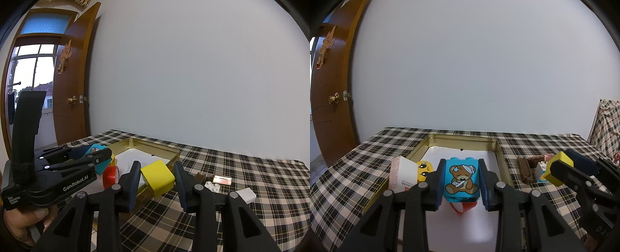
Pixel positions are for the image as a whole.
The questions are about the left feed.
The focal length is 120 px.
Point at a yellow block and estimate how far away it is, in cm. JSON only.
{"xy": [157, 179], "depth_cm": 9.8}
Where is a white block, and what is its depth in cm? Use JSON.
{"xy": [247, 194], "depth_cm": 16.5}
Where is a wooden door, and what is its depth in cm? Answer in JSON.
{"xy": [71, 93], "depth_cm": 67.8}
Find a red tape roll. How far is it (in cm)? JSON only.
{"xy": [110, 175], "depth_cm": 20.2}
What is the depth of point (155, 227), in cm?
14.4
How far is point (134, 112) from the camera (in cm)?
60.7
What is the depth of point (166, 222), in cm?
15.3
